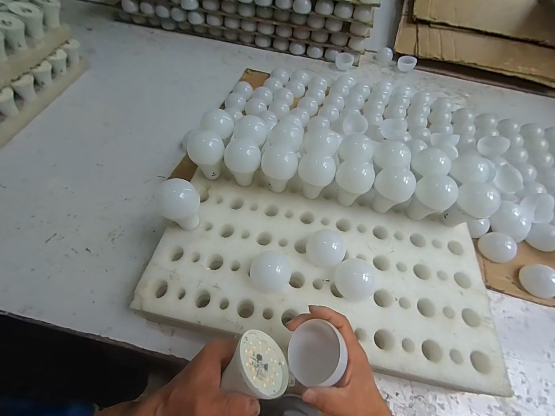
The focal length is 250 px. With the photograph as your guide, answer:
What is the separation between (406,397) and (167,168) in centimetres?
66.8

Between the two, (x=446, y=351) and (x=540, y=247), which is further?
(x=540, y=247)

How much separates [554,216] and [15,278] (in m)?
1.127

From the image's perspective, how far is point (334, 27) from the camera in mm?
944

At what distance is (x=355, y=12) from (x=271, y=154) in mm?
806

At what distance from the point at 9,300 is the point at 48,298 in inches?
2.38

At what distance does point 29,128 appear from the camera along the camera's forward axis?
0.687m

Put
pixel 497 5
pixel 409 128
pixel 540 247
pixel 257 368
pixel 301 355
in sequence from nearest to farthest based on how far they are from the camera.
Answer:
1. pixel 257 368
2. pixel 301 355
3. pixel 540 247
4. pixel 409 128
5. pixel 497 5

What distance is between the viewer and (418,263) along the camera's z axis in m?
0.440

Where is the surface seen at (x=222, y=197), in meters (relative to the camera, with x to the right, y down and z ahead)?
(-0.109, -0.020, 0.498)

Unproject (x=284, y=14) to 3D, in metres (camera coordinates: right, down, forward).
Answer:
(0.026, -0.730, 0.945)

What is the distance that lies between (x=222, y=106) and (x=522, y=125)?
3.078 ft

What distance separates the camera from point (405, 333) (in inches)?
14.91

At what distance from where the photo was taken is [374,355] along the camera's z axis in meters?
0.361

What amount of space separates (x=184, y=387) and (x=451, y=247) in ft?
1.570

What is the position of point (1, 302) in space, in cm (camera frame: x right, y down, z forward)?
(-48.1, 16.5, 43.8)

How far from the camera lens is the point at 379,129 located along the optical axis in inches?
27.69

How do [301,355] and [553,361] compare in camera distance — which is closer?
[301,355]

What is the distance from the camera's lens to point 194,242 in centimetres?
43.9

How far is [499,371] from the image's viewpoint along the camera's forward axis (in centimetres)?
35.7

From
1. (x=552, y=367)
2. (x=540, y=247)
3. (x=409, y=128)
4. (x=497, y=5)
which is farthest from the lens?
(x=497, y=5)

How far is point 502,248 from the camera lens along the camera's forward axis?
1.744ft

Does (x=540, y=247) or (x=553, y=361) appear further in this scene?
(x=540, y=247)
